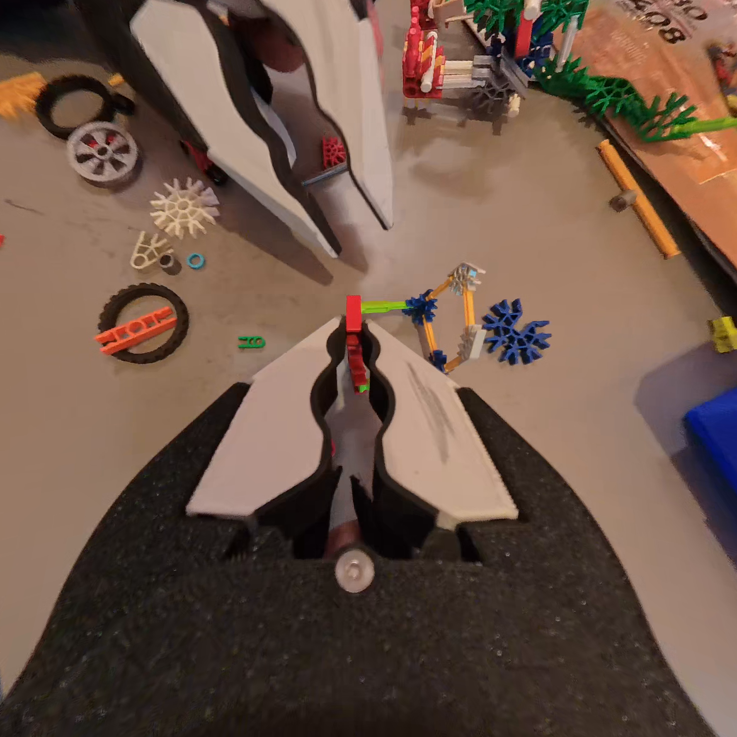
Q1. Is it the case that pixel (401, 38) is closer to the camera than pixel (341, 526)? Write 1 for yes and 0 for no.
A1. 0

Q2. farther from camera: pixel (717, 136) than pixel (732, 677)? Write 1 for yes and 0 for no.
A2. 1

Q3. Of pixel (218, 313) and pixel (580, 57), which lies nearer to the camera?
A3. pixel (218, 313)

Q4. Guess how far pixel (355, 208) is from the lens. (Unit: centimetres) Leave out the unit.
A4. 20.2

